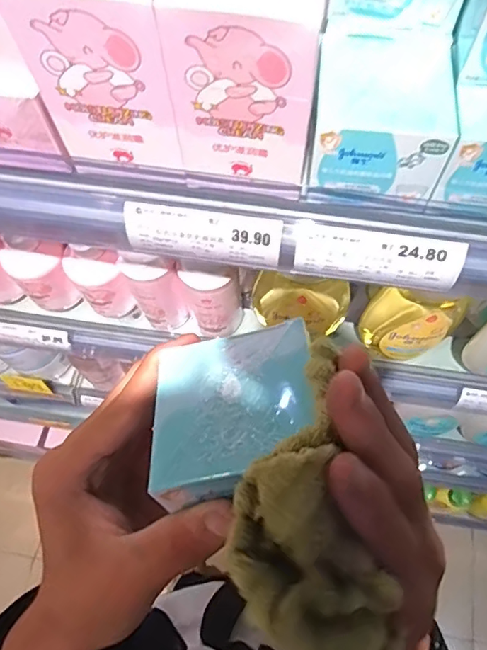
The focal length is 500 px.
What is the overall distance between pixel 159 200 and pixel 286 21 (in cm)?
13.0

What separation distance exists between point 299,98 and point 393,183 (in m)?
0.07

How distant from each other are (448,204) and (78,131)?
0.19 m

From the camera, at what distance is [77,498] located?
21.3 centimetres

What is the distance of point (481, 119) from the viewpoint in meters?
0.22

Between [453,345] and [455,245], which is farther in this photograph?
[453,345]

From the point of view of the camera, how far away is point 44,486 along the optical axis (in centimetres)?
21.4

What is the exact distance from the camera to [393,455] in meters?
0.16

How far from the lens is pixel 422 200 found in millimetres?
256

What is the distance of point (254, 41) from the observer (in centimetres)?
18.9

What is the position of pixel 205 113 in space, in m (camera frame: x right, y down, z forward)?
(-0.017, -0.097, 0.227)

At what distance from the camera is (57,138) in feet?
0.84

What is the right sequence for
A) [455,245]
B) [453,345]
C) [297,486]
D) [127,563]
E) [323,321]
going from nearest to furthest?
[297,486]
[127,563]
[455,245]
[323,321]
[453,345]

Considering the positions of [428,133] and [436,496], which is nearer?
[428,133]

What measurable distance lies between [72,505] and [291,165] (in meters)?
0.18

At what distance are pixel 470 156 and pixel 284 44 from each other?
100 mm

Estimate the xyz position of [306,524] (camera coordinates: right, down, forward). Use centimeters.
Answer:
(1.8, 5.6, 14.5)

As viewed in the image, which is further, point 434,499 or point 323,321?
point 434,499

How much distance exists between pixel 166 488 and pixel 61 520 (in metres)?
0.06

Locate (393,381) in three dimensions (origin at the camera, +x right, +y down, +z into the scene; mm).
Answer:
(155, 58, 508)

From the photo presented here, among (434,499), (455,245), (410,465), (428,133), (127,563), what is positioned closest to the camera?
(410,465)

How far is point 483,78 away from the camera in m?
0.22

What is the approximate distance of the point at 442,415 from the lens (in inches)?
25.70
